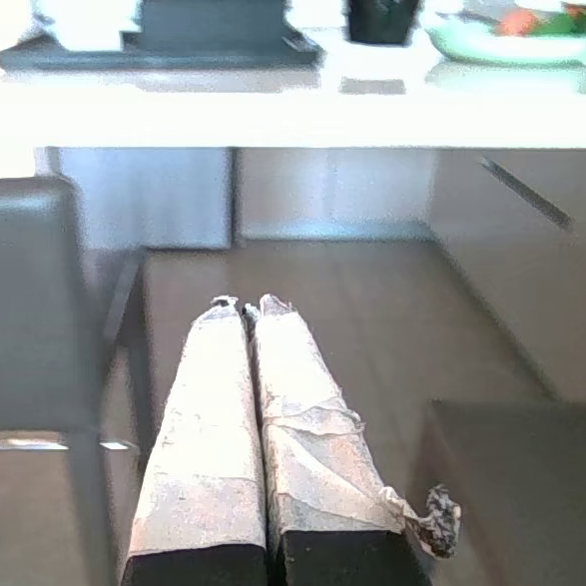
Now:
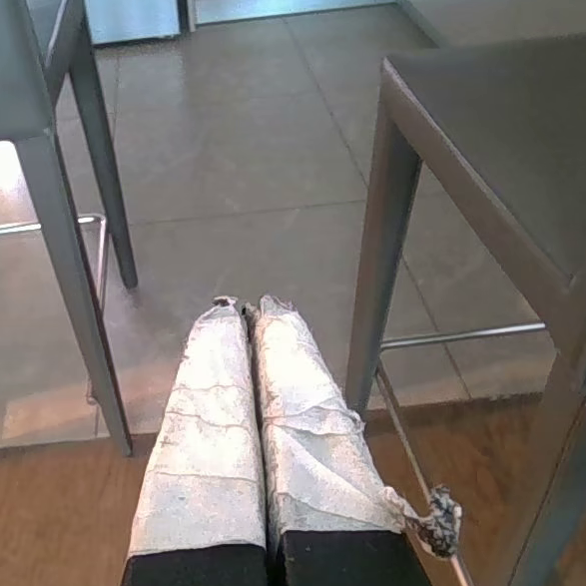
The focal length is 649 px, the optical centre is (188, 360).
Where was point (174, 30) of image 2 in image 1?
[223, 243]
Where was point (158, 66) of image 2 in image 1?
[205, 275]
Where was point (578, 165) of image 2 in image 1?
out of view
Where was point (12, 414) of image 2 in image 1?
out of view
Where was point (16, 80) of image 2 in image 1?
[72, 387]
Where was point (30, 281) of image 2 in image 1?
[53, 492]
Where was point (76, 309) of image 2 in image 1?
[95, 581]
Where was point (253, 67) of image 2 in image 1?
[293, 288]
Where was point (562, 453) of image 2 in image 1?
out of view
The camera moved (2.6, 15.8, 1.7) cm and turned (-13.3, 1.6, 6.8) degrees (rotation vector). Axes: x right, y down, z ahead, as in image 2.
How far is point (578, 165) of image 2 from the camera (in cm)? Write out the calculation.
Match in image 1: out of view, so can't triangulate
Depth ≈ 45.4 cm
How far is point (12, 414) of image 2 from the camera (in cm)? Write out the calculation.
Match in image 1: out of view, so can't triangulate
Depth ≈ 109.7 cm
